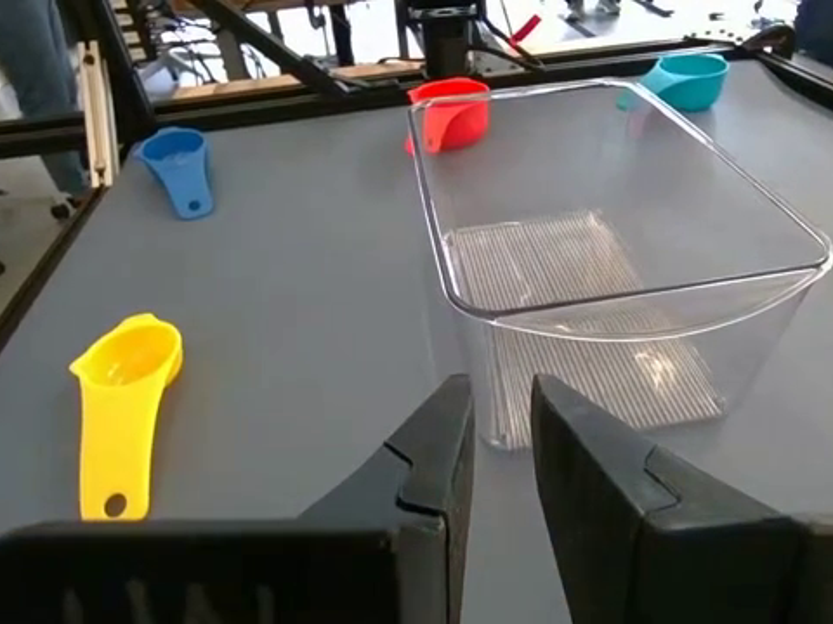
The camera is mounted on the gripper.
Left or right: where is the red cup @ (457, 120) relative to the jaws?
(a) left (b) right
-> (a) left
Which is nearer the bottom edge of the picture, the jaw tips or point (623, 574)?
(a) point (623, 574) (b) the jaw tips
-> (a) point (623, 574)
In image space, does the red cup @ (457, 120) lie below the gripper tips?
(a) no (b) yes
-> (a) no
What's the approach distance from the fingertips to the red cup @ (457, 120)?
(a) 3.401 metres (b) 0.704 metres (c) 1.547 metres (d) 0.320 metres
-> (d) 0.320 metres
